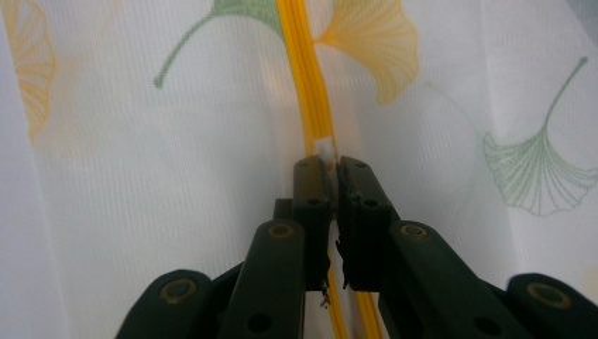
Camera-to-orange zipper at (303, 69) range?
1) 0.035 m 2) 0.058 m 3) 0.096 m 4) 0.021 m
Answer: 3)
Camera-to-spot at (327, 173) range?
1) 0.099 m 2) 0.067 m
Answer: 1)
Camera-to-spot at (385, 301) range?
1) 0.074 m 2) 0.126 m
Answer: 1)
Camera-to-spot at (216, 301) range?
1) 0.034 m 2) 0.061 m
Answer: 2)
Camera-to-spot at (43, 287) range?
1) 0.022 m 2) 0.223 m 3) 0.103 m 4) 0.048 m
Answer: 3)
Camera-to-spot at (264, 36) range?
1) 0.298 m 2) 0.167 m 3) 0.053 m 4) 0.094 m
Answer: 4)
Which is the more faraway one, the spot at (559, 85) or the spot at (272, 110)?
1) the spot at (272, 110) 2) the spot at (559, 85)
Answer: 2)
